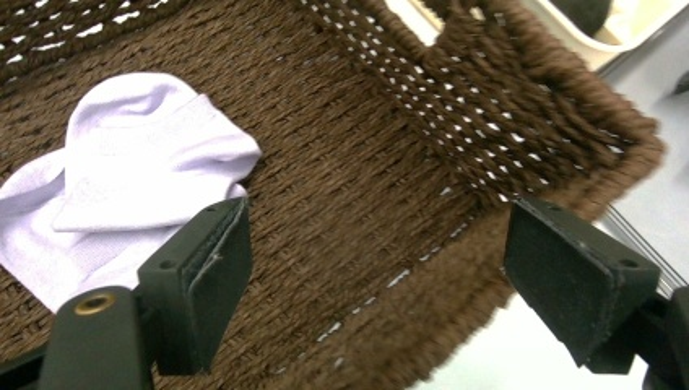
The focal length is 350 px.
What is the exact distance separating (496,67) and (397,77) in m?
0.07

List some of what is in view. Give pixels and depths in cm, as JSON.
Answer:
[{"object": "basket", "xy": [522, 122], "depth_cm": 15.3}, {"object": "lilac sock", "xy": [122, 181], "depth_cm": 19.2}]

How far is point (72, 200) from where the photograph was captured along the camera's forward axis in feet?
0.61

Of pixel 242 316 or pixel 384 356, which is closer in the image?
pixel 384 356

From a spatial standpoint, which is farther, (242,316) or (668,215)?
(668,215)

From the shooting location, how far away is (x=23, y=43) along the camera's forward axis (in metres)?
0.21

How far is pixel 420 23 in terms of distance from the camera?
0.884 feet

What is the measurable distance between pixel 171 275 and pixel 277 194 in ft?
0.51

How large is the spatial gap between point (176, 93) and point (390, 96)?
0.14 metres

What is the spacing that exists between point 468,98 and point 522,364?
159 mm

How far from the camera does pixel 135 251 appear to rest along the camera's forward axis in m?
0.19

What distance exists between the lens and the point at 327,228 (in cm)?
21.3

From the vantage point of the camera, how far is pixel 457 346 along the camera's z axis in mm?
98

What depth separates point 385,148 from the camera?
0.765 ft

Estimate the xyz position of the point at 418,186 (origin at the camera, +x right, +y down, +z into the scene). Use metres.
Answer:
(0.048, -0.005, 0.226)

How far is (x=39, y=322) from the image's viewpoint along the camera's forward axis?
0.603ft

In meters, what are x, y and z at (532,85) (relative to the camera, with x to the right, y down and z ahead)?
(0.073, -0.042, 0.136)

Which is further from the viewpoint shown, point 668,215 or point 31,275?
point 668,215
